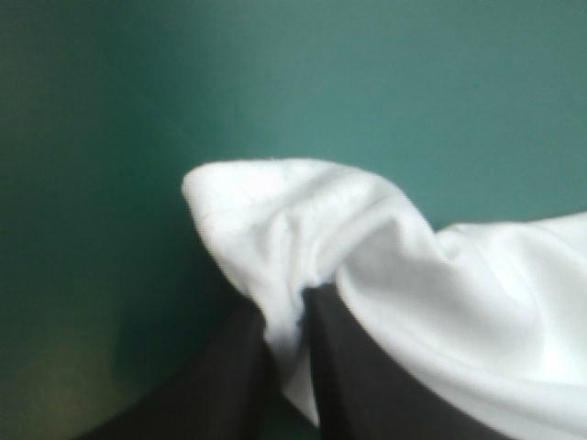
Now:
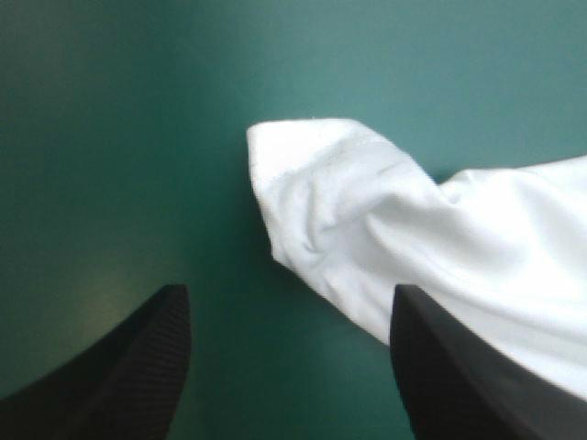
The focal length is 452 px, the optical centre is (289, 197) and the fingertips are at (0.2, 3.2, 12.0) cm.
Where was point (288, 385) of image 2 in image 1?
out of view
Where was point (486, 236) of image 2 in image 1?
[489, 305]
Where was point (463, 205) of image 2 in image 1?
[462, 263]
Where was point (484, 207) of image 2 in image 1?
[485, 270]
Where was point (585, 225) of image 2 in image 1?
out of view
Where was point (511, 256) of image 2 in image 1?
[520, 333]
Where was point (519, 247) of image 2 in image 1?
[530, 321]
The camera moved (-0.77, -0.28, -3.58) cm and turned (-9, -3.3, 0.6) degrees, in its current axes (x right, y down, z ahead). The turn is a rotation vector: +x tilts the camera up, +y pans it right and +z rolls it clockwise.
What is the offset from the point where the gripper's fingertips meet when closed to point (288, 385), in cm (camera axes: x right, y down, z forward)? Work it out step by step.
Same point in image 1: out of view, so can't triangulate
Depth ≈ 18.4 cm
Right of the camera = (x − centre x) × depth / focal length = (288 − 289) × 18.4 / 452 = 0.0 cm
Down from the camera = (y − centre y) × depth / focal length = (385 − 197) × 18.4 / 452 = 7.7 cm
From the fingertips = (right, down, depth) − fingertips = (0.0, 7.7, 18.4) − (0.2, 3.2, 12.0) = (-0.2, 4.5, 6.4) cm
If I closed now, would that point be between the fingertips? no
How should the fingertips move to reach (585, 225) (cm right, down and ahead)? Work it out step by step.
Same point in image 1: out of view, so can't triangulate
Depth ≈ 17.5 cm
Right of the camera ≈ 11.3 cm
Down from the camera ≈ 1.1 cm
From the fingertips = (right, down, depth) − fingertips = (11.3, 1.1, 17.5) − (0.2, 3.2, 12.0) = (11.1, -2.1, 5.5) cm
If I closed now, would that point be between the fingertips? no
